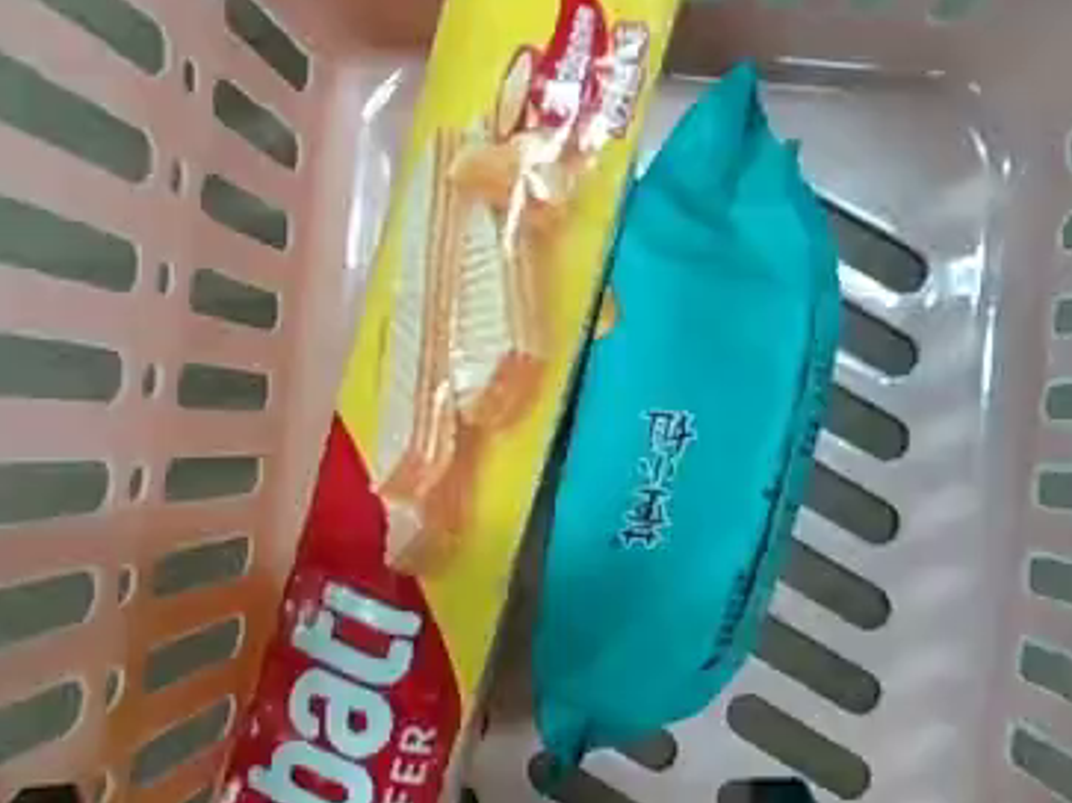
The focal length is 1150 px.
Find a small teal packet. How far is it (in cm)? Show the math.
Position in the image: (689, 459)
Endpoints: (615, 746), (770, 127)
Size in pixels = sqrt((770 - 615)^2 + (746 - 127)^2) = 638 px
Actual size: about 11.4 cm
Depth = focal length * actual size / size in pixels = 1150 * 11.4 / 638 = 20.5 cm
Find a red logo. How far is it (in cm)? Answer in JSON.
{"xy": [332, 786], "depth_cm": 15.8}
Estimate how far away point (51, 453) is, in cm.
15.8
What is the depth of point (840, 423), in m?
0.247
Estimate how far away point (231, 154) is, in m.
0.206
